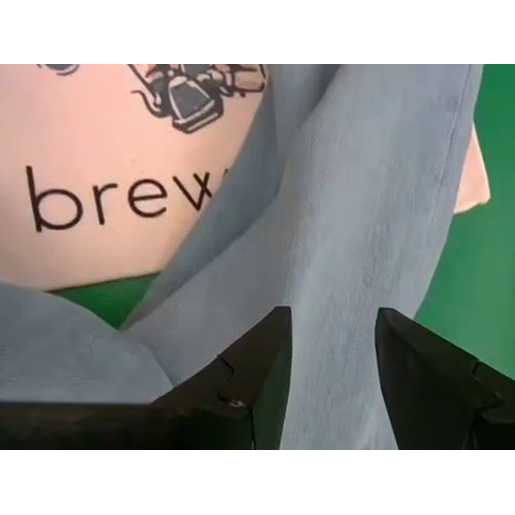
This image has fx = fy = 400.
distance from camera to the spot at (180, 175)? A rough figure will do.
20 centimetres
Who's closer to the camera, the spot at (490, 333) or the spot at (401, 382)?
The spot at (401, 382)
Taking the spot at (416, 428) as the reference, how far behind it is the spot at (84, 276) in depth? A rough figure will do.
12 centimetres
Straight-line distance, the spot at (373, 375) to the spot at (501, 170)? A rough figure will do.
15 centimetres
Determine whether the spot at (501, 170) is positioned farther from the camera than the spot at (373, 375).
Yep
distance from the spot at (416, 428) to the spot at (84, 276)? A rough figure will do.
16 centimetres
